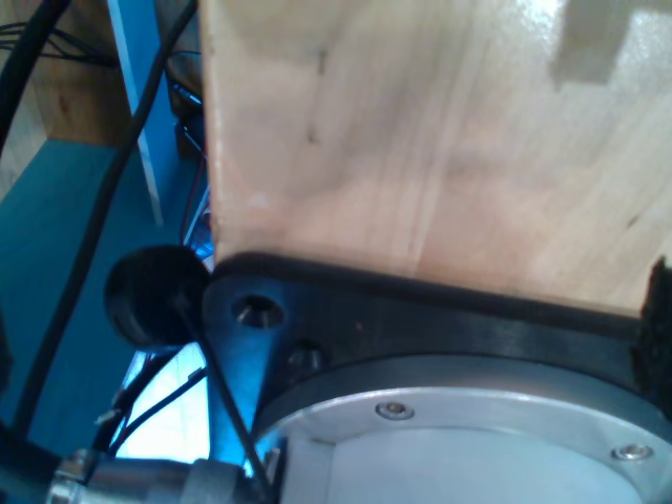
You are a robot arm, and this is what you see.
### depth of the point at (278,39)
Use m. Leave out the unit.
0.093

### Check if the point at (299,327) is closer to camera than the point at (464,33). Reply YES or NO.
NO.

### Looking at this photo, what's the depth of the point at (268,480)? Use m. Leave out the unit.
0.146

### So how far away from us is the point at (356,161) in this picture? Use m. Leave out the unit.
0.107

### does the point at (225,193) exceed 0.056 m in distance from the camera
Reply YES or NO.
YES.

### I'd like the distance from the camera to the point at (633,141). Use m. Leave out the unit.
0.097

